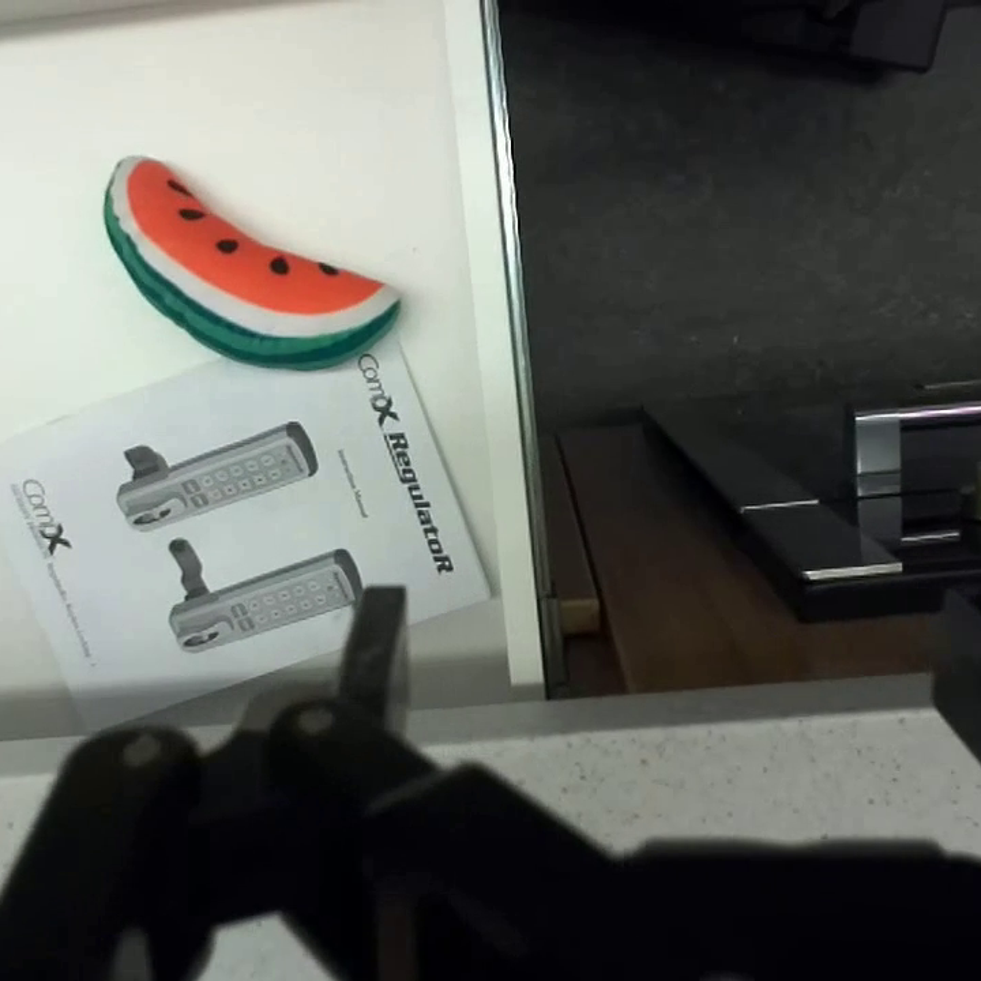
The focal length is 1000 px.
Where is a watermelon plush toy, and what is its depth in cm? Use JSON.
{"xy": [274, 308], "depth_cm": 42.3}
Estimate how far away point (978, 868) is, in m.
0.095
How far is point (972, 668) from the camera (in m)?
0.149
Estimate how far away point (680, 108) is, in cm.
110.9
